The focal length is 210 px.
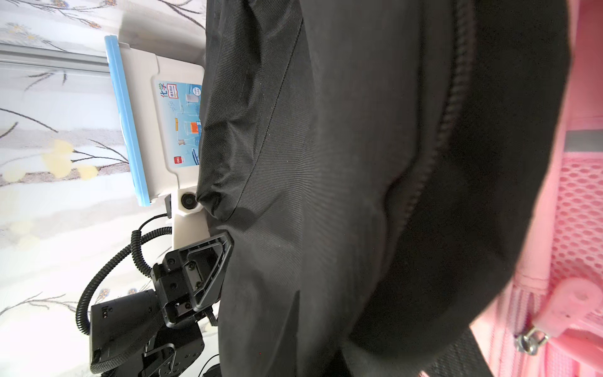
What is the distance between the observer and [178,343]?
0.930ft

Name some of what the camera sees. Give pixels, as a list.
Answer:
- zipper track (450, 114)

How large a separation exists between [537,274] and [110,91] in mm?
895

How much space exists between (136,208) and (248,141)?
699 mm

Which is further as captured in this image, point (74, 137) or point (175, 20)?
point (74, 137)

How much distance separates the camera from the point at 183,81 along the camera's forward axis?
51.4 centimetres

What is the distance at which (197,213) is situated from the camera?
28.0 centimetres

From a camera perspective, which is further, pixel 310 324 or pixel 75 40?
pixel 75 40

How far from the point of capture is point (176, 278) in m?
0.232

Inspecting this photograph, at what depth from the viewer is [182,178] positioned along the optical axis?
0.532 meters

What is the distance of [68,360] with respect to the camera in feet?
1.969

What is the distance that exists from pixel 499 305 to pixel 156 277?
295 millimetres

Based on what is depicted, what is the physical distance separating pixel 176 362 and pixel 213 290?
0.515ft

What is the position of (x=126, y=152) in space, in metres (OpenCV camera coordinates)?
(-0.543, -0.091, 0.645)

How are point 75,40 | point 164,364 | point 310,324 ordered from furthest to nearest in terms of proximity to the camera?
1. point 75,40
2. point 164,364
3. point 310,324

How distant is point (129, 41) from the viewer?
506 mm

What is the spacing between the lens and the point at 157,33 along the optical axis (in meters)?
0.483

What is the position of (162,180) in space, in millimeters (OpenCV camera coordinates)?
(-337, -9, 501)
